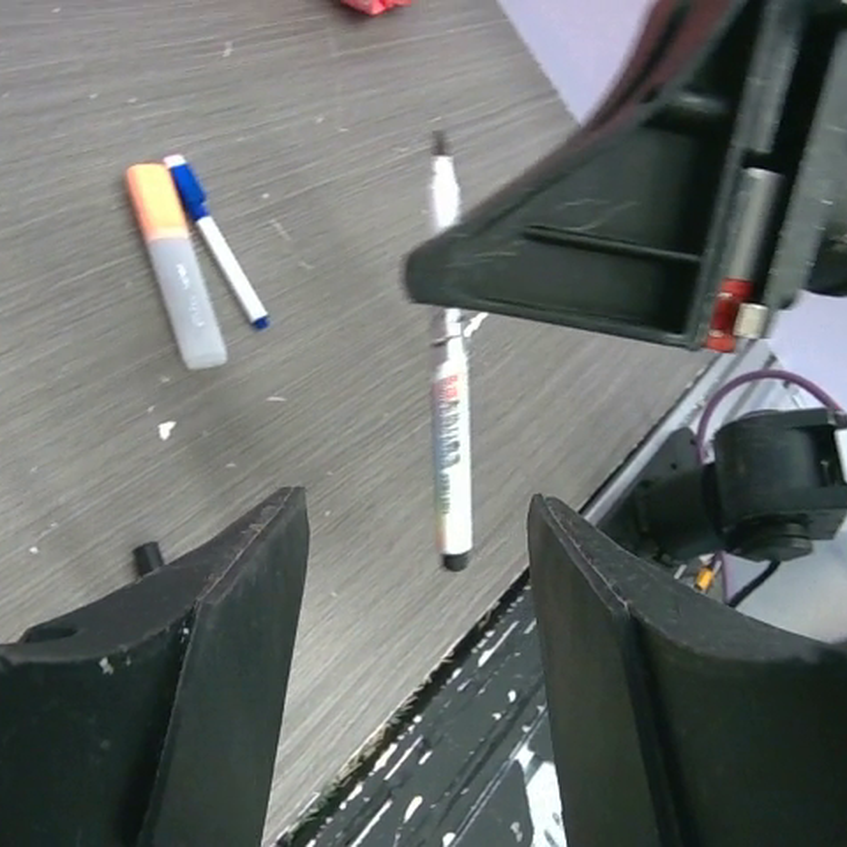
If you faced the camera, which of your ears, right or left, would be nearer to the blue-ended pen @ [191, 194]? Right
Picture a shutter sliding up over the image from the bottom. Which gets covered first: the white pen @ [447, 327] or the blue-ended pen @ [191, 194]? The white pen
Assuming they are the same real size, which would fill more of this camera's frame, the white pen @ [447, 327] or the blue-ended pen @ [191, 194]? The white pen
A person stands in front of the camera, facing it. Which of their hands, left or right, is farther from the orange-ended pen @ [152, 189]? Left
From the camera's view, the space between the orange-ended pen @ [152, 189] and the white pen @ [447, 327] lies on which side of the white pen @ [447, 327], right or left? Left
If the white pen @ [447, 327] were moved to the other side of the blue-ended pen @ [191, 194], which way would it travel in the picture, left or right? Left
